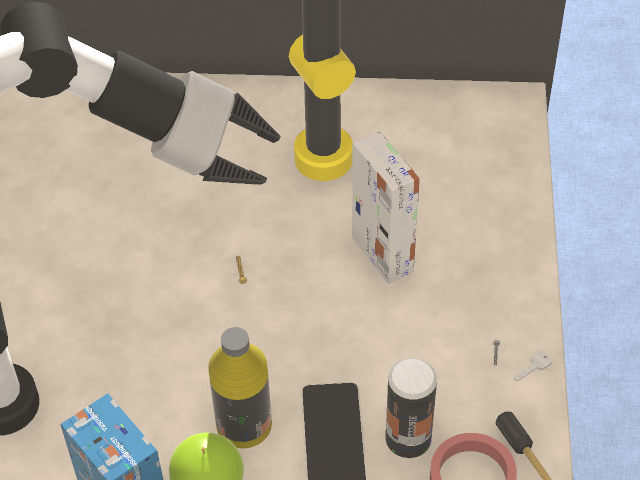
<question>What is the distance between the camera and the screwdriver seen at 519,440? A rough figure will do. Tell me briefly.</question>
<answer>Close to 1.6 meters.</answer>
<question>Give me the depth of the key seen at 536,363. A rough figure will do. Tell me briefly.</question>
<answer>1.7 meters from the camera.</answer>
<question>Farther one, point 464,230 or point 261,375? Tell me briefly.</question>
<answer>That's point 464,230.</answer>
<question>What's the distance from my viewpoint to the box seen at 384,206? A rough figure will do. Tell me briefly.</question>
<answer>Looks like 1.6 meters.</answer>
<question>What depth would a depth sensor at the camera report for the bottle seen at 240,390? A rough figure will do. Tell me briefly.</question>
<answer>It's about 1.5 meters away.</answer>
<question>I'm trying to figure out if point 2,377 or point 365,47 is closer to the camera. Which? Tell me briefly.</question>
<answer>It's point 2,377.</answer>
